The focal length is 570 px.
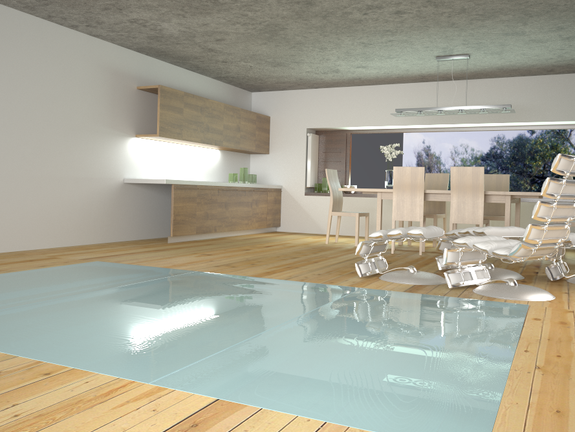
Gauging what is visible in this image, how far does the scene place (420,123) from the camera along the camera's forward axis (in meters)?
8.91

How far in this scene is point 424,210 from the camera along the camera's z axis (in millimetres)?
8252

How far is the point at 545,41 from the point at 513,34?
51 centimetres

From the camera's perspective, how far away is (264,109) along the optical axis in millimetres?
10067

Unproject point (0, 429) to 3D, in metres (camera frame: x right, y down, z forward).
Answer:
(-0.79, 0.59, 1.59)

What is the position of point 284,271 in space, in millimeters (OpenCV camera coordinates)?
(-23, 474, 4973)

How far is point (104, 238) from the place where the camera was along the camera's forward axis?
7.00m

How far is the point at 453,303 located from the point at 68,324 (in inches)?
90.7

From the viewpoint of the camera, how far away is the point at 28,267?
472cm

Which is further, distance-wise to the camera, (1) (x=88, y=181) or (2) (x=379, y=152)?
(2) (x=379, y=152)

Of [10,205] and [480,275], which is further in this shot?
[10,205]

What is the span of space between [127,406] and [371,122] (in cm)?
796

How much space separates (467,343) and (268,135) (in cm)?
765

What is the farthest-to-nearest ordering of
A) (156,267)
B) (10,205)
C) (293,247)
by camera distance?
(293,247) > (10,205) > (156,267)

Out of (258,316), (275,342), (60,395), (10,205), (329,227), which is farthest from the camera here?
(329,227)

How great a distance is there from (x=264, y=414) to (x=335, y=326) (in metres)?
1.24

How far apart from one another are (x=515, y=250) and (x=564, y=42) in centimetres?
376

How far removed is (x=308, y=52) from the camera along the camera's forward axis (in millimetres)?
7183

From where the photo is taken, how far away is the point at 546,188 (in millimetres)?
3652

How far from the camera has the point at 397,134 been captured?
950 cm

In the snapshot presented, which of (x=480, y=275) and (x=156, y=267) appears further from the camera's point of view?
(x=156, y=267)

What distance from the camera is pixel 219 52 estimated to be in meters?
7.30

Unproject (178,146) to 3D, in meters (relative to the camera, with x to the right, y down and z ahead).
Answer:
(-1.58, -1.01, 8.27)
